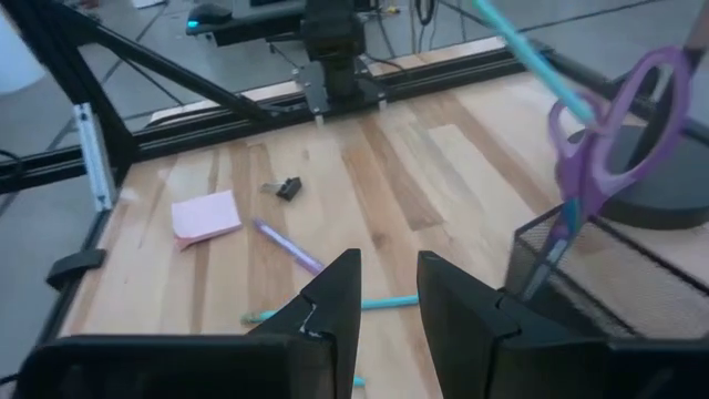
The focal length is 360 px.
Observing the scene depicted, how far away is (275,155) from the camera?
529 millimetres

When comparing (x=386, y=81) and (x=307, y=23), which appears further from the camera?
(x=386, y=81)

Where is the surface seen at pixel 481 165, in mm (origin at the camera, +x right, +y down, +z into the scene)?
(159, -45, 451)

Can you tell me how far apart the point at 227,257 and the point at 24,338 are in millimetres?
225

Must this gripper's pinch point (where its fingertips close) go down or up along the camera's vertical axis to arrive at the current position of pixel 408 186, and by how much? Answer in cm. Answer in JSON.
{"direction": "up", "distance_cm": 3.7}

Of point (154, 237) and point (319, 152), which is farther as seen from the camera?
point (319, 152)

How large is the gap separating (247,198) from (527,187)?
341 millimetres

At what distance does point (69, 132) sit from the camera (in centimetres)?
252.7

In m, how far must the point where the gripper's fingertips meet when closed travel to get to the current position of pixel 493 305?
0.043

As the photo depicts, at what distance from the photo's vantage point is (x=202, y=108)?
0.668 meters

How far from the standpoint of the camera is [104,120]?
1.679ft

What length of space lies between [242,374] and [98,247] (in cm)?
49.2

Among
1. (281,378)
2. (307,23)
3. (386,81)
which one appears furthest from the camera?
(386,81)

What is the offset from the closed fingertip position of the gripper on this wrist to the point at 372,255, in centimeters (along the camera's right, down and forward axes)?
(0.7, 3.6, 25.8)

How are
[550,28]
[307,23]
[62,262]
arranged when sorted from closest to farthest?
[62,262], [307,23], [550,28]

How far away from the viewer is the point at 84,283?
38.7 cm

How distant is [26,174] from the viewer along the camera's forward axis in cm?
55.0

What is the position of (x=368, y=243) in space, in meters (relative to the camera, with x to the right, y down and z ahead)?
(0.014, 0.044, 0.380)

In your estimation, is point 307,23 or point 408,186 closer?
point 408,186

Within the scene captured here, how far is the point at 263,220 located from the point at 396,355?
22.4 cm

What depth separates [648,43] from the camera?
2.558m

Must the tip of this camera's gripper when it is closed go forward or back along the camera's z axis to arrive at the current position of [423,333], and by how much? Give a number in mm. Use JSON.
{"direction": "forward", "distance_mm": 189}

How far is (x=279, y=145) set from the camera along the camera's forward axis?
54.6 cm

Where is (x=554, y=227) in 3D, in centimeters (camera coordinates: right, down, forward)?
(13.8, 1.8, 24.7)

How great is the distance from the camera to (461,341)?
0.072m

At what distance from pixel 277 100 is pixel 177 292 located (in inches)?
14.94

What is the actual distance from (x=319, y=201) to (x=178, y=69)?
0.919 ft
